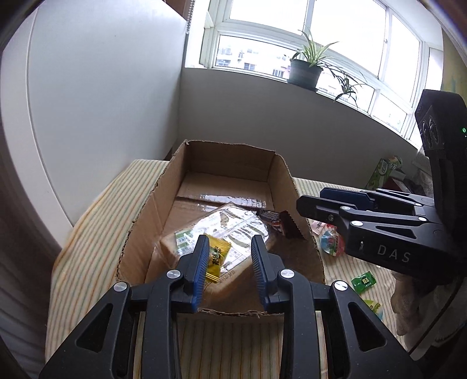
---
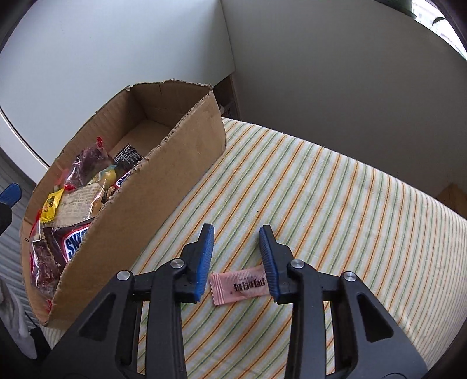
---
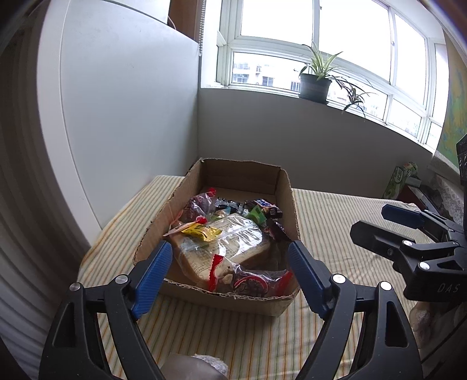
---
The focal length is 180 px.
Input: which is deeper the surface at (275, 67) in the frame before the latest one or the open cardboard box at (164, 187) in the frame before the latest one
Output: surface at (275, 67) in the frame before the latest one
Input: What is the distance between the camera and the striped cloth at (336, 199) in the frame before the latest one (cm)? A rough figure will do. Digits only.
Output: 12
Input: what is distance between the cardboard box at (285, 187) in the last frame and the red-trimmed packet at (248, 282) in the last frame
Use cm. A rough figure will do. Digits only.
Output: 19
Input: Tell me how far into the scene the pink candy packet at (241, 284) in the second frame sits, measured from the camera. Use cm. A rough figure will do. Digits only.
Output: 10
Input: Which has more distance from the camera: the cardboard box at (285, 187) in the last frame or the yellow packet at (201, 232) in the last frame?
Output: cardboard box
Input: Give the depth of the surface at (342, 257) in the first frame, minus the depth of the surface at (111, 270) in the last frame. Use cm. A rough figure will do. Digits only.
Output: 3
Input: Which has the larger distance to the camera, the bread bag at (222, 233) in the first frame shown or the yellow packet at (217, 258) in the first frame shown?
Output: bread bag
